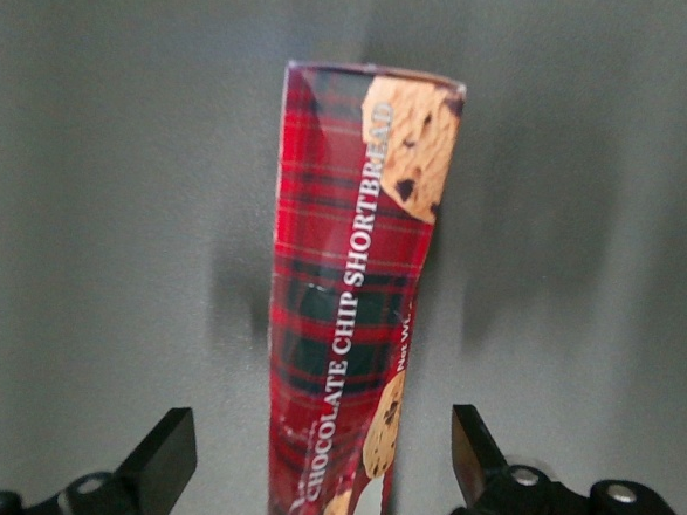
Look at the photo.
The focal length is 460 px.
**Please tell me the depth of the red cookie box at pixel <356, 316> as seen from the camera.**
0.101 metres

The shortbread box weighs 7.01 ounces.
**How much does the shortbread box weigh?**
The shortbread box weighs 7.01 ounces.

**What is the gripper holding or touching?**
The gripper doesn't appear to be holding or touching anything, as its fingers are apart with gaps on both sides.

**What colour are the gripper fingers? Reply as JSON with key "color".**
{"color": "black"}

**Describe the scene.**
A red tartan box of chocolate chip shortbread is seen against a plain grey surface. Two black gripper fingers reach in from the bottom corners, one on each side of the box.

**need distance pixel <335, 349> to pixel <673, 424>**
0.173 metres

